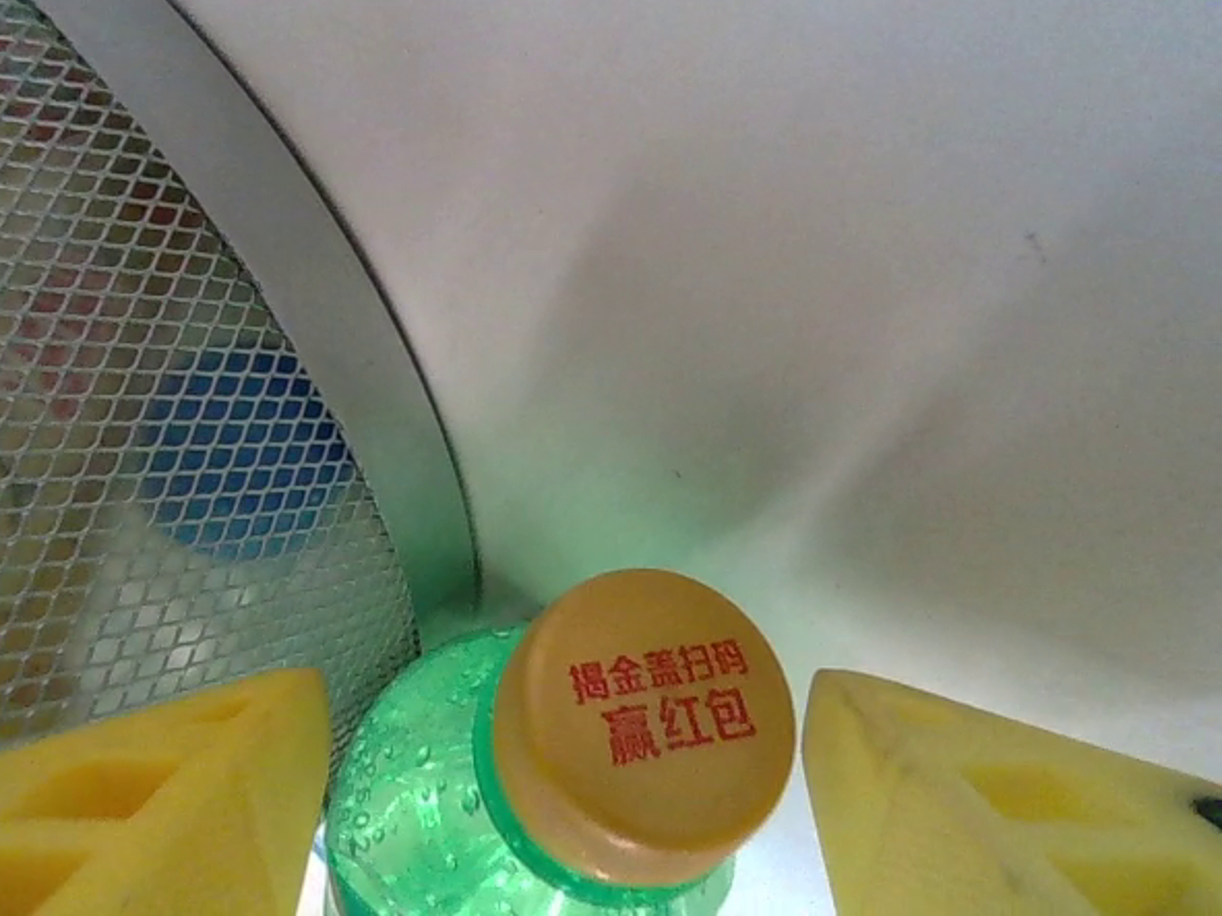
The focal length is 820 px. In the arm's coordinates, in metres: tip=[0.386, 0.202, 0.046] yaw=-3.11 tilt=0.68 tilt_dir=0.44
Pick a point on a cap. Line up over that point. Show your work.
Cap: pixel (648, 728)
Going straight down, the gripper lands at: (568, 710)
Error right in the picture ≈ 0.013 m
Error up in the picture ≈ 0.018 m (measured in the arm's xy plane; from this camera angle, the point appears below the landing spot)
Picture right, in the arm's axes = (cos(yaw), sin(yaw)) = (cos(-3.11), sin(-3.11)) = (-1.000, -0.032)
Picture up, in the arm's axes = (-sin(yaw), cos(yaw)) = (0.032, -1.000)
Move = error right × picture right + error up × picture up = 0.013 × (-1.000, -0.032) + 0.018 × (0.032, -1.000) = (-0.012, -0.018) m
Goal = tip + move = (0.386, 0.202) + (-0.012, -0.018) = (0.374, 0.184) m
Length of the move = √((-0.012)² + (-0.018)²) = 0.022 m
Lined up before the move (within 0.02 m)? 0.022 ≥ 0.02, so no
